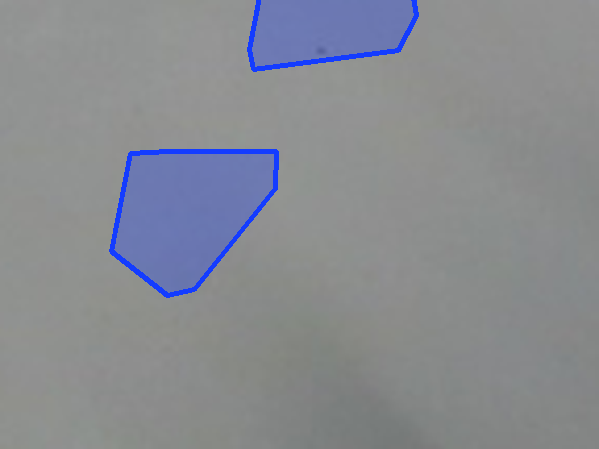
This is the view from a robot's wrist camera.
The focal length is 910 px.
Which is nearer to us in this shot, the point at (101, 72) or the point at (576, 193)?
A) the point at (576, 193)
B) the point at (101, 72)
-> A
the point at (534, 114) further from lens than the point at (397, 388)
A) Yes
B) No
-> A
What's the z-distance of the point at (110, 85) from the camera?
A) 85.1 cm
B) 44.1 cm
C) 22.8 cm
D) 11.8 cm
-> C
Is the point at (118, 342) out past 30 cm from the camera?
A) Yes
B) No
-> B
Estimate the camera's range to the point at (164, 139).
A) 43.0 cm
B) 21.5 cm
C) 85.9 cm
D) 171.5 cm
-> B
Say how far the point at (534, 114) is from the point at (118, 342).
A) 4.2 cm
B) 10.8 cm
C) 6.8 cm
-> B
